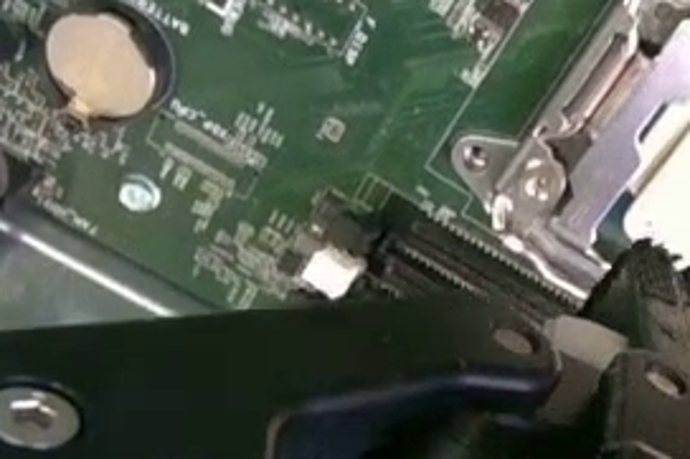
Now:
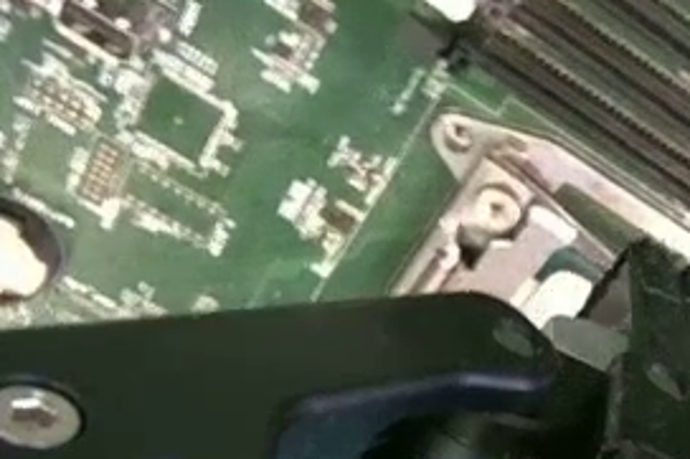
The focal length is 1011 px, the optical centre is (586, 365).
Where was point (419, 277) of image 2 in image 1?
[591, 74]
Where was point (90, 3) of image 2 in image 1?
out of view
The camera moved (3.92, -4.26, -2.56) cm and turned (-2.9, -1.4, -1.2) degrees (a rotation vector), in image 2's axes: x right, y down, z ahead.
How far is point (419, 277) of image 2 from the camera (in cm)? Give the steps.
Match in image 1: (591, 74)
Lens distortion: small
Without the rotation = (591, 74) rotated by (2.9, 1.4, 1.2) degrees = (623, 18)
Parallax in y = 18 - 277 = -259 px
Pixels from centre = 18 - 365 = -347 px
Depth = (focal length * move down - pixels from centre * move ahead) / parallax = (1011 * (-4.26) - (-347) * (-2.56)) / (-259) = (-4306.86 - 888.32) / (-259) = -5195.18 / (-259) = 20.1 cm
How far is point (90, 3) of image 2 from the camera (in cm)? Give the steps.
Match in image 1: out of view, so can't triangulate
Estimated depth: about 16.7 cm
